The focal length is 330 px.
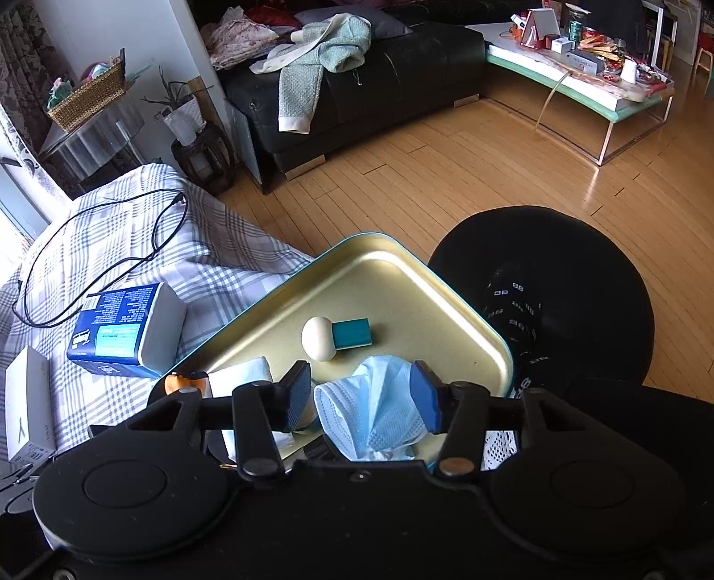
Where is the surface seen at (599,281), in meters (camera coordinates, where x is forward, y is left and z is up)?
(0.396, -0.350, 0.014)

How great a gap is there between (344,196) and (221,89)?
64.3cm

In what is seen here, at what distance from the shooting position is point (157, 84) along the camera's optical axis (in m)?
0.824

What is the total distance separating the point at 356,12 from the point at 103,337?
139.0 cm

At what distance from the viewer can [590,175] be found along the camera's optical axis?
915 millimetres

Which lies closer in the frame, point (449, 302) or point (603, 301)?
point (449, 302)

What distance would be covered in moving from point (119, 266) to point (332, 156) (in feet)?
2.910

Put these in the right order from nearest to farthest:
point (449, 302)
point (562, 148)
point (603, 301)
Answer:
point (449, 302), point (603, 301), point (562, 148)

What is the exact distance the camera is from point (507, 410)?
8.3cm

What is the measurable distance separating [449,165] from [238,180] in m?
0.783

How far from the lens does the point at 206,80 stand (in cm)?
94.0

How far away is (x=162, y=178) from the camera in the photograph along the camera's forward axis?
0.577 m

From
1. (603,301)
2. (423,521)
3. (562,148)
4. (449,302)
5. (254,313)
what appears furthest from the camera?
(562,148)

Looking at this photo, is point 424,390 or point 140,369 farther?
point 140,369

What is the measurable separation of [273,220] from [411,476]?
1.033 meters

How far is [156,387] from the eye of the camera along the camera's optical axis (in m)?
0.276

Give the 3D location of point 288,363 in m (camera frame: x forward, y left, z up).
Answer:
(0.296, 0.064, -0.065)

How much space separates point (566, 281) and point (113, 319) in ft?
1.892

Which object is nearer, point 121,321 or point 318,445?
point 318,445

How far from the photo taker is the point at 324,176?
108.7 centimetres

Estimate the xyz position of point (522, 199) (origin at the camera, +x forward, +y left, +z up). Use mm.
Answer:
(894, -491, 277)

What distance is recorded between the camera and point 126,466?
4.7 cm

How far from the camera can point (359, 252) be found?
0.329 meters
